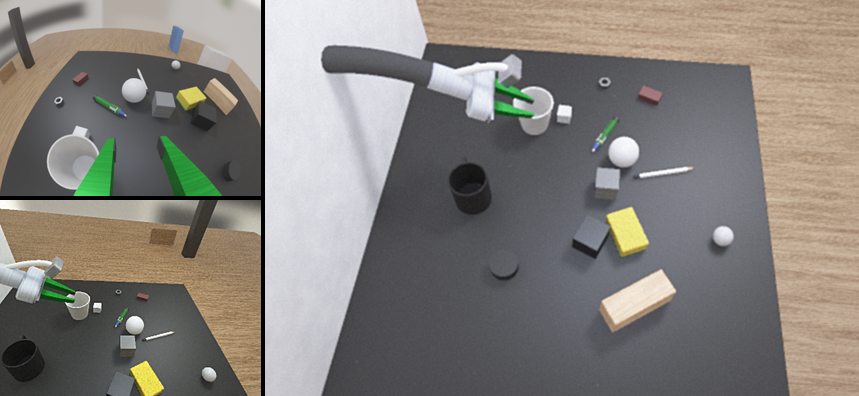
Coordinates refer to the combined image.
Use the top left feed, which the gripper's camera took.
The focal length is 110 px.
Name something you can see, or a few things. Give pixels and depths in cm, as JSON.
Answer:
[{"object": "sponge", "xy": [189, 98], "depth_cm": 30.8}, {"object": "cup", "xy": [71, 160], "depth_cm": 18.5}, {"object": "box", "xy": [204, 116], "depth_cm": 25.1}, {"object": "cube", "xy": [81, 132], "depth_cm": 22.0}, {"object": "block", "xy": [162, 104], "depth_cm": 26.6}, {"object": "marker", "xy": [108, 105], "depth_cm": 29.3}]

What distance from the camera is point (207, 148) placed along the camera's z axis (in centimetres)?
23.7

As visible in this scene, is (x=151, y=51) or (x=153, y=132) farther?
(x=151, y=51)

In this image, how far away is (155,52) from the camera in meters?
2.444

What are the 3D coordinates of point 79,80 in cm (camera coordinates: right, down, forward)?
(-17.2, -5.7, 35.1)

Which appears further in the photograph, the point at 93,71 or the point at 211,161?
the point at 93,71

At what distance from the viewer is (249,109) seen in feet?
1.144

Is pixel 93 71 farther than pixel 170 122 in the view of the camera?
Yes

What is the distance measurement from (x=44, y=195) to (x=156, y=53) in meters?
2.714

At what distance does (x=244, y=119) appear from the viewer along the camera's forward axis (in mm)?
305

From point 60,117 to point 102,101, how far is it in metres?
0.126

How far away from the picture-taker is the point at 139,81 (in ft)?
0.958

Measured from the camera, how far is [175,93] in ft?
1.219

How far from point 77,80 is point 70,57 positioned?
88.53 inches

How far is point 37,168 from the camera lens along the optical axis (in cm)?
16.4

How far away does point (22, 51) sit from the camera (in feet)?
4.779

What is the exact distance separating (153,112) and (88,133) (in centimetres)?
17.0

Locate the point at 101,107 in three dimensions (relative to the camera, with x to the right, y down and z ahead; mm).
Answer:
(-79, 25, 307)
